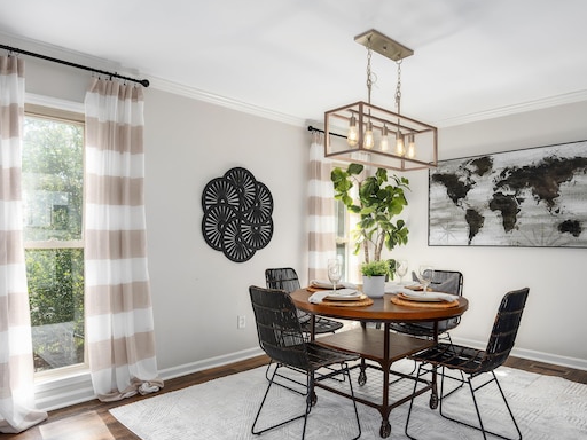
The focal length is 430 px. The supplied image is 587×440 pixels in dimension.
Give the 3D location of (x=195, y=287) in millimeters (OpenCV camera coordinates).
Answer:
(-891, 610, 3834)

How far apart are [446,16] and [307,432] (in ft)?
8.75

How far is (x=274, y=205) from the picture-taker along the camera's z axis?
453 centimetres

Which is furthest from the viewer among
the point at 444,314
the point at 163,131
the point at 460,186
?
the point at 460,186

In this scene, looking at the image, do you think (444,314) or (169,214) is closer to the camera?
(444,314)

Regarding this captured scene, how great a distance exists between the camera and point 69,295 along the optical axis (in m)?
3.18

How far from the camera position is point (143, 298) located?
10.9 ft

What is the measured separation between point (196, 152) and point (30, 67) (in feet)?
4.60

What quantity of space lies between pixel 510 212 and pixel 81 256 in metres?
4.02

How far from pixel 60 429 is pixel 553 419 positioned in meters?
3.21

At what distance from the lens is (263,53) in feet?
10.2

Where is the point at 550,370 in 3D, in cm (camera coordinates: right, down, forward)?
(231, 136, 387)

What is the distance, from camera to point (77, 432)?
261 cm

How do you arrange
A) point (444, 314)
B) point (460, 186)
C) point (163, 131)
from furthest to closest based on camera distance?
1. point (460, 186)
2. point (163, 131)
3. point (444, 314)

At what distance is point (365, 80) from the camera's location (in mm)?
3686

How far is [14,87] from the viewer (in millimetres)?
2778

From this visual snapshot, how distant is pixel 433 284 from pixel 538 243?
1.34 m

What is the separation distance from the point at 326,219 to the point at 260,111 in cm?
140

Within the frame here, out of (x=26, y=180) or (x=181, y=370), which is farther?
(x=181, y=370)

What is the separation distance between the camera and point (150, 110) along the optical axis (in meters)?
3.56

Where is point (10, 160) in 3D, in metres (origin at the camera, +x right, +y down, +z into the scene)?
(-1.85, -0.39, 2.75)

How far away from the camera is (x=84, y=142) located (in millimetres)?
3290

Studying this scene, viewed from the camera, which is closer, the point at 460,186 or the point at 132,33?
the point at 132,33
